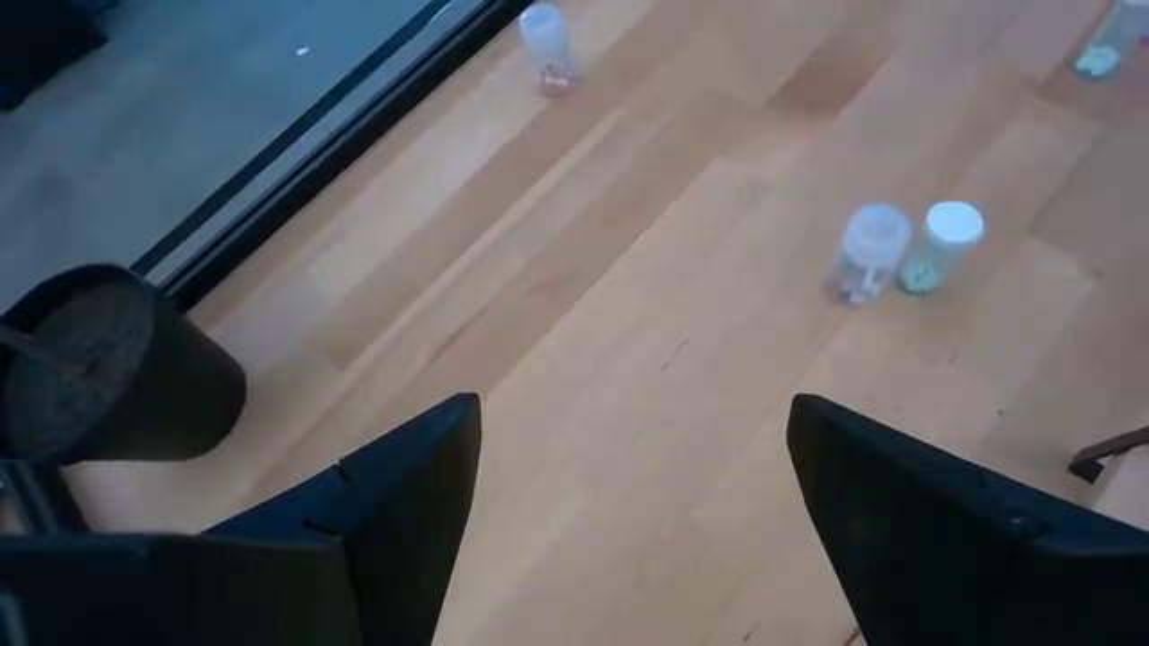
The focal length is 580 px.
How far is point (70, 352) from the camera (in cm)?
34.0
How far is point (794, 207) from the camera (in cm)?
39.4
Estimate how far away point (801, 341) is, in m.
0.355
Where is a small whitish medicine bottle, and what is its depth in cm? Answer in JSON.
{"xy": [956, 225], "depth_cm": 30.1}
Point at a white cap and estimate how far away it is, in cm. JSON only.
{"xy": [544, 45], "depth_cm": 43.7}
